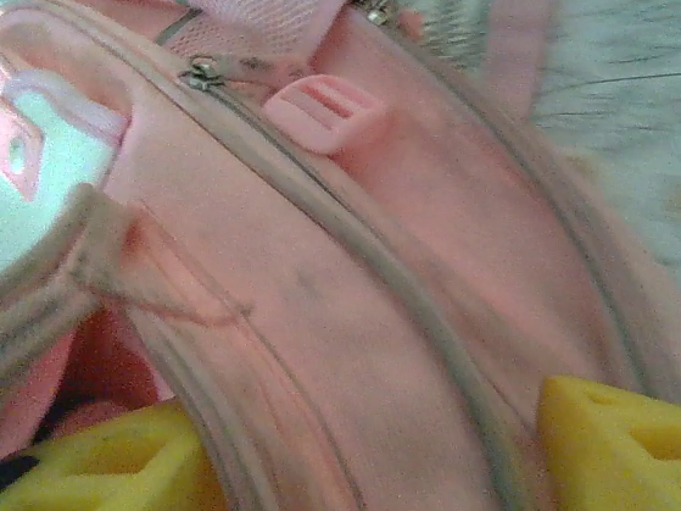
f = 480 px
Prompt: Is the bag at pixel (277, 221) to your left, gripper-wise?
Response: Yes

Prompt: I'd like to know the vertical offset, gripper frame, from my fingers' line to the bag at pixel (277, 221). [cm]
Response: Up: 3 cm

